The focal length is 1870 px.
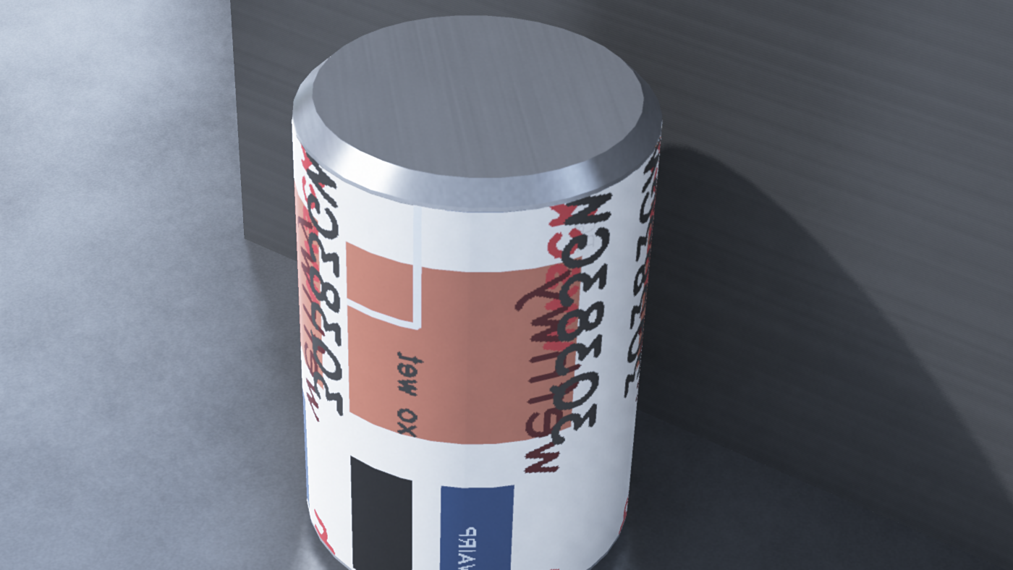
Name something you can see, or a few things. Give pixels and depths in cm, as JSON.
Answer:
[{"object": "can", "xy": [472, 293], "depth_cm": 35.6}]

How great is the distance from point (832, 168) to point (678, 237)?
4.7cm

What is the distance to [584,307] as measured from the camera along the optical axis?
0.367m

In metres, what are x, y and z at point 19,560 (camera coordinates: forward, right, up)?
(0.417, -0.108, -0.061)

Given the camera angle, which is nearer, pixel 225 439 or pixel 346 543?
pixel 346 543

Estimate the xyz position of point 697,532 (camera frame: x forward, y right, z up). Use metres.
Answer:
(0.431, 0.044, -0.057)

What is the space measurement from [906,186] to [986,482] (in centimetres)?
7.3

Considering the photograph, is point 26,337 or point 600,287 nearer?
point 600,287

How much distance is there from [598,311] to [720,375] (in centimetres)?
8.4

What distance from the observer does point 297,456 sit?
0.449m

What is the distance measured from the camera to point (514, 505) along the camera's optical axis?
1.276 feet

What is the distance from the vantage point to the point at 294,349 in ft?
1.587

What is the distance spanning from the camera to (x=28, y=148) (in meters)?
0.561

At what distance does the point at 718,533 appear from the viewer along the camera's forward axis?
431 millimetres

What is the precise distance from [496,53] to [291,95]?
4.46 inches

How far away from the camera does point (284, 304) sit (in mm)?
499

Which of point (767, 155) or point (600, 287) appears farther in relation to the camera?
point (767, 155)

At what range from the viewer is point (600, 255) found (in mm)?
363
